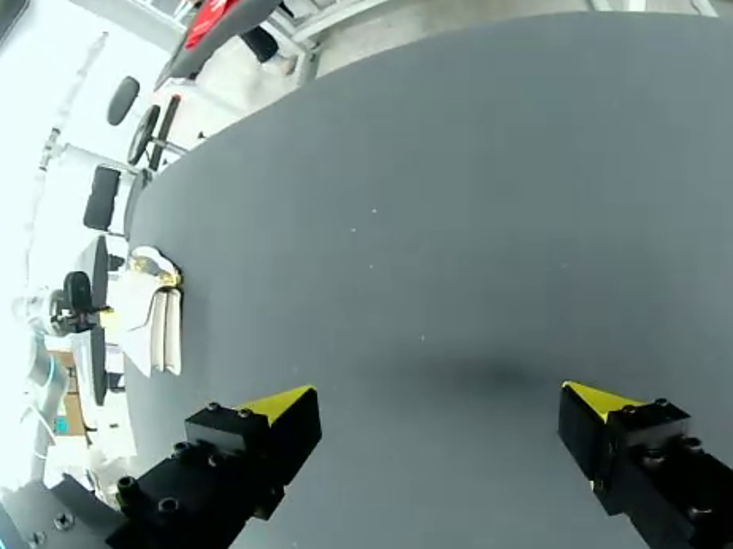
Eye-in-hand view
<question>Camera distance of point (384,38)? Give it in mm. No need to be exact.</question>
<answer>1349</answer>
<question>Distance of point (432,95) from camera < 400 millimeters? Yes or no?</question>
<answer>Yes.</answer>
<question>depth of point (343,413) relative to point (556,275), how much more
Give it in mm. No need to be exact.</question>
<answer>78</answer>
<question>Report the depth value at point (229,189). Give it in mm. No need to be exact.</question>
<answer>412</answer>
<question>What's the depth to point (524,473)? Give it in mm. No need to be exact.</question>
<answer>179</answer>
